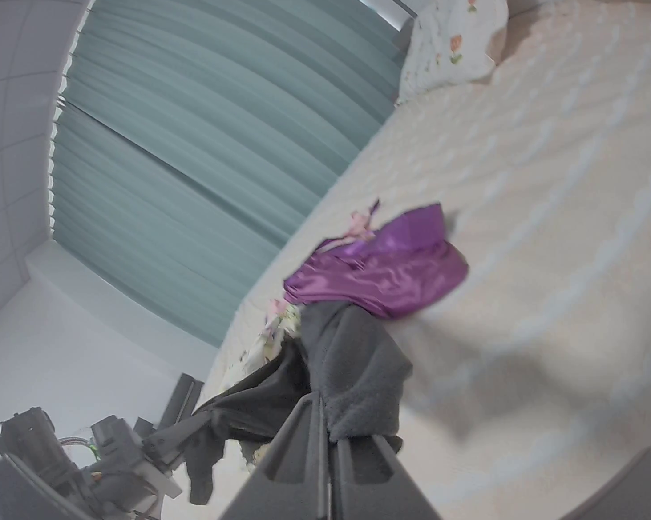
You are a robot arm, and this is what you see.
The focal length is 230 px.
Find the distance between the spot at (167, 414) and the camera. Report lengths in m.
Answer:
Around 1.710 m.
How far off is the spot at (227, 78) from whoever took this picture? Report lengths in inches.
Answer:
I'd say 45.3 in.
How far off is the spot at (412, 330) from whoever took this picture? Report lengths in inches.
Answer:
The depth is 9.0 in.
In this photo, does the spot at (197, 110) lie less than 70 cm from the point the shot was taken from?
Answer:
no
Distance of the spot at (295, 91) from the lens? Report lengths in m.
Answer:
Roughly 1.209 m from the viewpoint.
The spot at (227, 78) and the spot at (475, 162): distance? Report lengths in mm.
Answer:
Close to 1542 mm.
